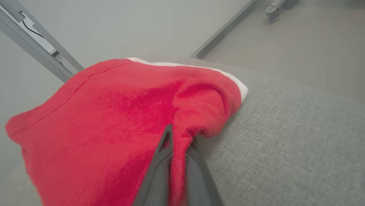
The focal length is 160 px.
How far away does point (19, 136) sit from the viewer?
0.311 ft

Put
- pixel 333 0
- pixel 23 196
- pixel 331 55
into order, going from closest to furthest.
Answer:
pixel 23 196 → pixel 331 55 → pixel 333 0

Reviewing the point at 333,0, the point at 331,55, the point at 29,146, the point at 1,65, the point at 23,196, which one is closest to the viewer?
the point at 29,146

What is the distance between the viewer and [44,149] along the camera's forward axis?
8.9cm

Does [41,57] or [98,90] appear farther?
[41,57]

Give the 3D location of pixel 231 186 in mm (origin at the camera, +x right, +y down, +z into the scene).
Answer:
(30, 52, 94)

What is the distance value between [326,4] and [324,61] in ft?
1.258

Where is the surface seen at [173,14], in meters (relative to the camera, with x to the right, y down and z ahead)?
(-0.034, -0.323, 0.592)

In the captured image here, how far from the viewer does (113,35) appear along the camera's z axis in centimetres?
48.7

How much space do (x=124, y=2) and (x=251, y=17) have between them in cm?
66.5

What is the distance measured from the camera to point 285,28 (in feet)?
2.329

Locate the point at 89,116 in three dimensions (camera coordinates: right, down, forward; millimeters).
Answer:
(-60, 9, 98)

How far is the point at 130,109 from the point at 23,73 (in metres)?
0.466

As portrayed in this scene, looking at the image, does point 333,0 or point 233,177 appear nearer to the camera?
point 233,177

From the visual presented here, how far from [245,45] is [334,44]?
307 millimetres

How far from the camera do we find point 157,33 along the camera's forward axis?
581 millimetres

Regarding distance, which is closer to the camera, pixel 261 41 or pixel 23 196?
pixel 23 196

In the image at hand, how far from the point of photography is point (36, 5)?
13.83 inches

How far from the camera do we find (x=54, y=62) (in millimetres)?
410

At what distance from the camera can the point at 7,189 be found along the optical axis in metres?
0.168

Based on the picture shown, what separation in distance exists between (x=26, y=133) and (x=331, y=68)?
71.7 cm

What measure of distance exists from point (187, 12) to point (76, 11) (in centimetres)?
38.5

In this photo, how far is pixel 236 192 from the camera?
0.091m
